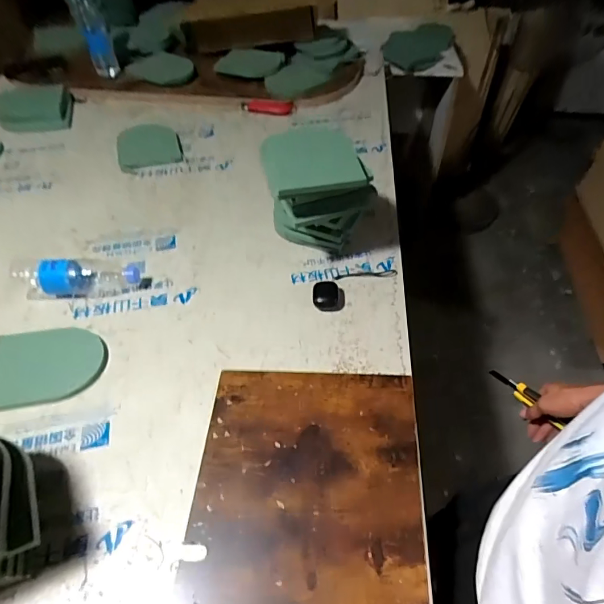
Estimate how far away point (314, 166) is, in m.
0.84
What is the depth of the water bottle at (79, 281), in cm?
81.3
